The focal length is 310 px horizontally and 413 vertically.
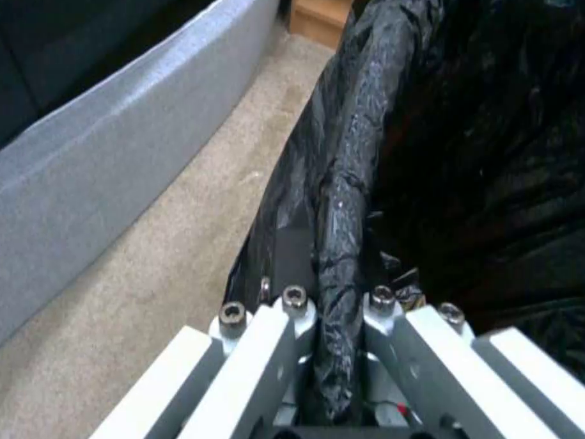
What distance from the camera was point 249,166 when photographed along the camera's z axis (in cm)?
63.0

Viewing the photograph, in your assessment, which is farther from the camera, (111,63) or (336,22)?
(336,22)

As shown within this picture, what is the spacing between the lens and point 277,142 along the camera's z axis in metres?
0.675

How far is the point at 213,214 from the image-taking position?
562 mm

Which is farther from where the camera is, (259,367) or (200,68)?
(200,68)

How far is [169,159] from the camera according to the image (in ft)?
1.787

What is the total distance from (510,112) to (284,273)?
16.8 centimetres

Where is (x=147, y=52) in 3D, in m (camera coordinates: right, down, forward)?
(-0.217, -0.187, 0.460)

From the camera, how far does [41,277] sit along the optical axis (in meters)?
0.413

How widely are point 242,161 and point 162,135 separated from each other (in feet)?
0.557

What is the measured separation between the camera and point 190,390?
7.1 centimetres

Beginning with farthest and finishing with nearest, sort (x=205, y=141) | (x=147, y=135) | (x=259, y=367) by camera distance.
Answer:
(x=205, y=141)
(x=147, y=135)
(x=259, y=367)

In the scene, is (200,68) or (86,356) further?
(200,68)

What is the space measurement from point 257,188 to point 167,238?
7.09 inches

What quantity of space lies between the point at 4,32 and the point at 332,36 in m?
0.744

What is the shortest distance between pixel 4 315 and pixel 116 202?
0.171 meters

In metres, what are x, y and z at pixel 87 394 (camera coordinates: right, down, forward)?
(-0.266, 0.170, 0.394)

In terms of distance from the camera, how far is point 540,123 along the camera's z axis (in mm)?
182

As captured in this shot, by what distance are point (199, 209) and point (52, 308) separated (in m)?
0.242

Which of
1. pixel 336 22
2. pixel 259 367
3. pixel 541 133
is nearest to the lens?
pixel 259 367

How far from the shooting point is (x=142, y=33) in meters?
0.443

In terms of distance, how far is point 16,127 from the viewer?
341 millimetres

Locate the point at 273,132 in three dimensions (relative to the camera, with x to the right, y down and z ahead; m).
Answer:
(-0.042, -0.144, 0.689)
